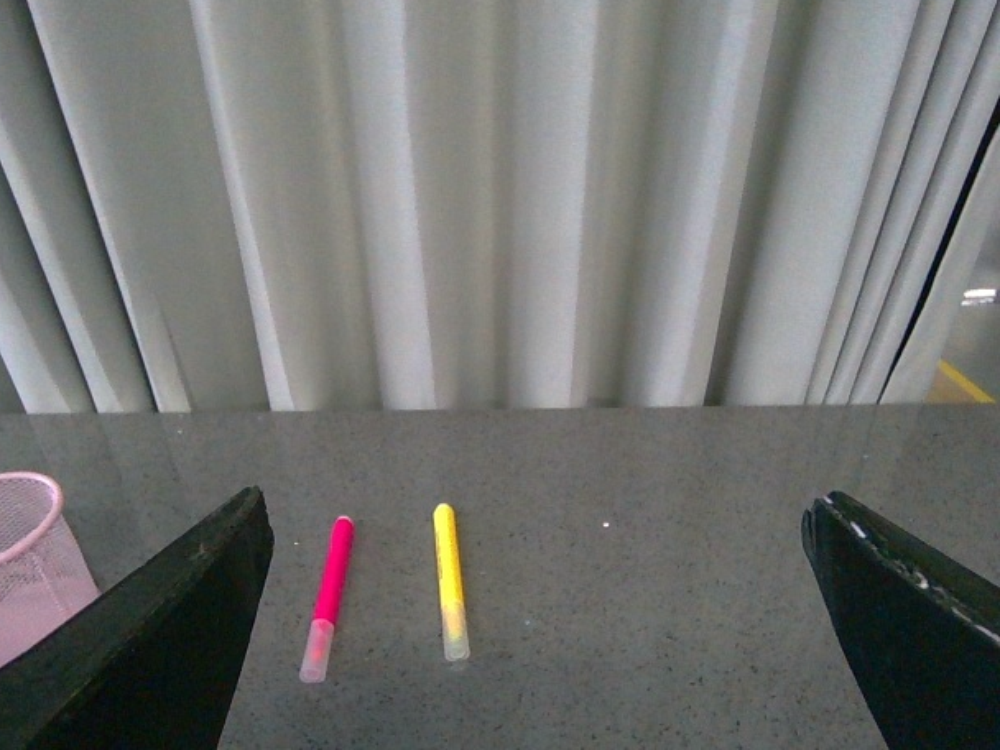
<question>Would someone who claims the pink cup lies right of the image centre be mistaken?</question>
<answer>yes</answer>
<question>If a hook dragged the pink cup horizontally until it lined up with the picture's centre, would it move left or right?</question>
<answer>right</answer>
